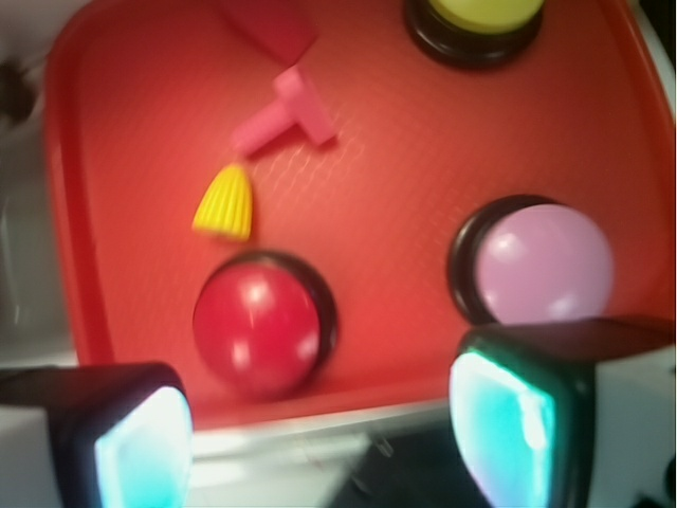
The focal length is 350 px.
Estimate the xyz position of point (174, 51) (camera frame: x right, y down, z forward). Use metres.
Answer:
(-0.102, -0.143, 0.231)

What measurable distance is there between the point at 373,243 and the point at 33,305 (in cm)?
25.1

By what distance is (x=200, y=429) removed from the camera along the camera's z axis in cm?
21.6

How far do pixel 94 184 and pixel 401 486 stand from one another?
273mm

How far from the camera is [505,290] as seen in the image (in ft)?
0.586

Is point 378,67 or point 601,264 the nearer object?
point 601,264

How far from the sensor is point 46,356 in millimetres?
239

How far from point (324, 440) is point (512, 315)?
0.133m

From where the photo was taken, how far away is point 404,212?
21.3cm

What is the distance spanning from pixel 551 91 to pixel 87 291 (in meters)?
0.326

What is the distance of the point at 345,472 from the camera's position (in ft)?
0.672

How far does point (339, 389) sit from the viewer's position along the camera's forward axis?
0.690 ft

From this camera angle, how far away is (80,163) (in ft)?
0.763

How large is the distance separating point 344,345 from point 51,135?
24.4cm

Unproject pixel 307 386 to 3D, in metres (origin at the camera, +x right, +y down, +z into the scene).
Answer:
(-0.009, 0.078, 0.213)

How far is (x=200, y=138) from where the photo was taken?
22.8 cm

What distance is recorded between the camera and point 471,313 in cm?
19.7

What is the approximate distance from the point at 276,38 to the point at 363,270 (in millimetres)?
160

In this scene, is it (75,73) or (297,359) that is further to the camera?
(75,73)

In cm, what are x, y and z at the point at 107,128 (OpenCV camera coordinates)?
(-14.9, -9.1, 23.3)
